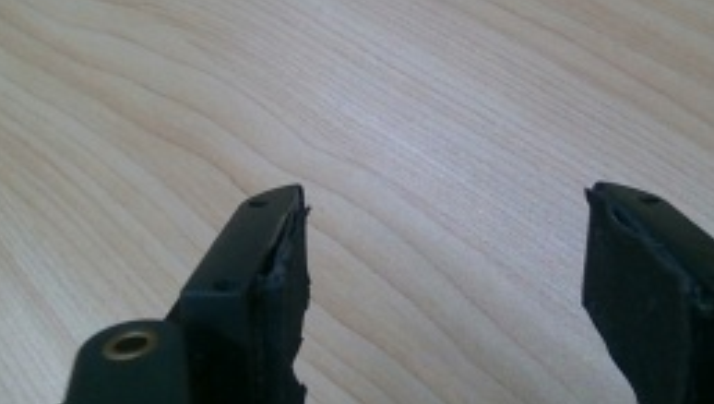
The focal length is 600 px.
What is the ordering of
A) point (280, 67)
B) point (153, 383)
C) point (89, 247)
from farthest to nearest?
1. point (280, 67)
2. point (89, 247)
3. point (153, 383)

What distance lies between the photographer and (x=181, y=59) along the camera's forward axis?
24.1 centimetres

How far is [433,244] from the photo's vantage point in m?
0.188

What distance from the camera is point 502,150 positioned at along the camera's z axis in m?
0.199

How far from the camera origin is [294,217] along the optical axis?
0.095 metres

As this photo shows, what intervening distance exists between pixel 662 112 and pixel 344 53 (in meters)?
0.116

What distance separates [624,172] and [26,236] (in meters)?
0.202

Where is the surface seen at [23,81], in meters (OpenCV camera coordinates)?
(-0.134, -0.049, 0.249)

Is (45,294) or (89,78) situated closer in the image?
(45,294)

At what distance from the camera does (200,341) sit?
0.073 meters

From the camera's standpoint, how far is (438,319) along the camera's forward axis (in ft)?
0.580

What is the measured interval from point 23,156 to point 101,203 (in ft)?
0.137

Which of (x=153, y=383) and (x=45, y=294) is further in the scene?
(x=45, y=294)

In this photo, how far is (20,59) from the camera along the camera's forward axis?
0.256 m

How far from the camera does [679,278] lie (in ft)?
0.227

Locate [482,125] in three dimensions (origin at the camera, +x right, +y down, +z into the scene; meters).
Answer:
(0.044, -0.026, 0.205)

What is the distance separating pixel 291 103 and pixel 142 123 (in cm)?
5.7

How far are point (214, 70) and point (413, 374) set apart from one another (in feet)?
0.454

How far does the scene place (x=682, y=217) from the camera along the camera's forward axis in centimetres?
8.2

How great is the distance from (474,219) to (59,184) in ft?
0.485

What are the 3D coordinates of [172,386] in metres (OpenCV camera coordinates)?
(-0.018, 0.019, 0.063)

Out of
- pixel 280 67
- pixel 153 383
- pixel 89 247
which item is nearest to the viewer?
pixel 153 383

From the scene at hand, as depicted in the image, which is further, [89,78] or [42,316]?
[89,78]
